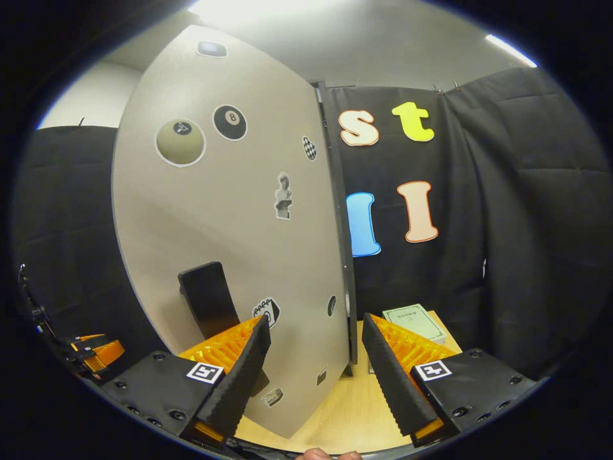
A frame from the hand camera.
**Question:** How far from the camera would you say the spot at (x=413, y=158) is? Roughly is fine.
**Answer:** 826 millimeters

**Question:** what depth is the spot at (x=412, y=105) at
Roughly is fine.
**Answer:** 802 millimeters

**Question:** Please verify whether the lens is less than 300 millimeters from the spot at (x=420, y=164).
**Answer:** nope

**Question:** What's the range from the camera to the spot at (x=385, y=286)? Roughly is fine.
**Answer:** 884 millimeters

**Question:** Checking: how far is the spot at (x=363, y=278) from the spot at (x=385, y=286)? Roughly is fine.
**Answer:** 129 millimeters

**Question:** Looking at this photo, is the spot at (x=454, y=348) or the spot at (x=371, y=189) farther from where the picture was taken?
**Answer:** the spot at (x=371, y=189)

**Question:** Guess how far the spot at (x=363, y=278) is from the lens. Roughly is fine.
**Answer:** 886 millimeters

